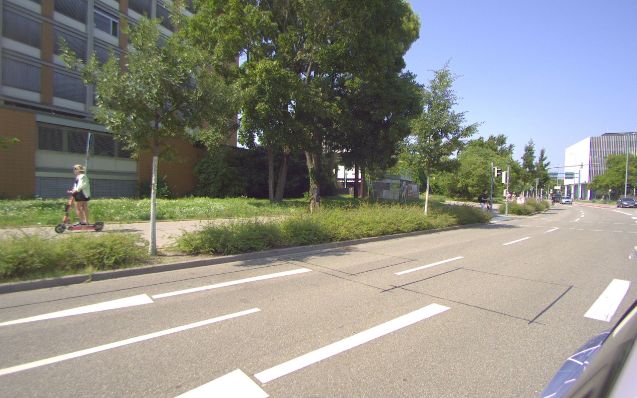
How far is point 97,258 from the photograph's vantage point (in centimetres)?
609

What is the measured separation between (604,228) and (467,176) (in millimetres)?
33248

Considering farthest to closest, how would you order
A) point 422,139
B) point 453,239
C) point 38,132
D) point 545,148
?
point 545,148 > point 38,132 > point 422,139 > point 453,239

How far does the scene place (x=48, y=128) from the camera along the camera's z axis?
60.0 ft

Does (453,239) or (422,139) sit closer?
(453,239)

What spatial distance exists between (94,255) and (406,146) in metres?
12.7

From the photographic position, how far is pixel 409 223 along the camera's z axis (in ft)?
39.7

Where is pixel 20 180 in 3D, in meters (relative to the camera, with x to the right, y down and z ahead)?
(-15.29, -0.76, 17.14)

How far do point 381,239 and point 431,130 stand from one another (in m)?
5.97

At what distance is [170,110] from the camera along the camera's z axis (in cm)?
696

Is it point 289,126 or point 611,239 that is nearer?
point 611,239

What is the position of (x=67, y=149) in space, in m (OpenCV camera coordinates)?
(-14.36, -2.59, 19.15)

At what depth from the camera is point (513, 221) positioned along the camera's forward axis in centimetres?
1873

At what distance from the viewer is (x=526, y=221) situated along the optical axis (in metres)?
18.7

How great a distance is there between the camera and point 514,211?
84.8ft

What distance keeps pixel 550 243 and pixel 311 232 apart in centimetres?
750

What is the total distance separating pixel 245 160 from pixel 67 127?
13.6 metres

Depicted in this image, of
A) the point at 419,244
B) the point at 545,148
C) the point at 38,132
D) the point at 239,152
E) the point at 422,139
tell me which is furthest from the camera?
the point at 545,148

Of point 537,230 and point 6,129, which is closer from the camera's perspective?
point 537,230

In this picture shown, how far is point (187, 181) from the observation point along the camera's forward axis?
26.3 m

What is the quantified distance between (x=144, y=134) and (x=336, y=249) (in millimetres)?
5340

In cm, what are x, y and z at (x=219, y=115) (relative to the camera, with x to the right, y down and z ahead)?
(-214, -172, 740)

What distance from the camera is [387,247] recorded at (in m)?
9.17
